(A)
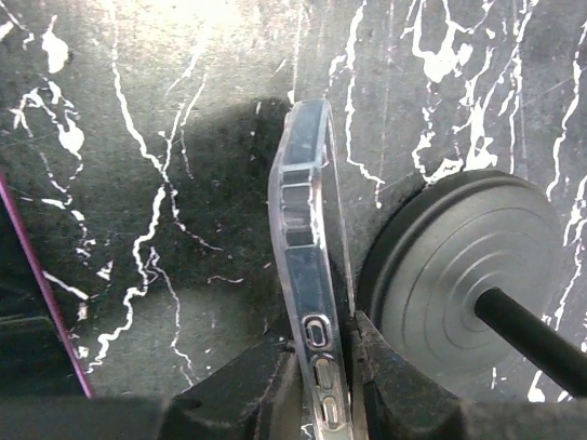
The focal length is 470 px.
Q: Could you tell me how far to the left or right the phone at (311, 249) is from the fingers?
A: left: 0.002m
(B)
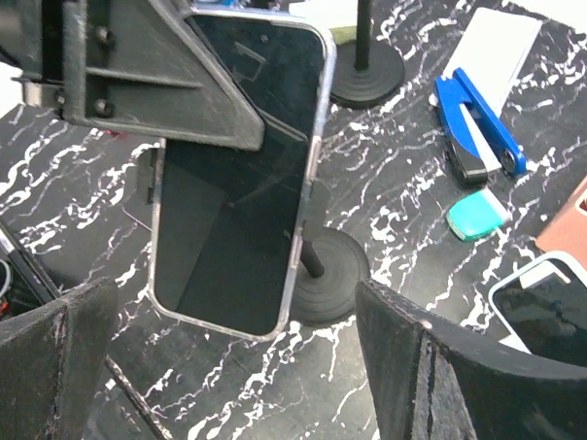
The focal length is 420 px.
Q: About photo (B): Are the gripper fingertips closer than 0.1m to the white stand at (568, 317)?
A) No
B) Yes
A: A)
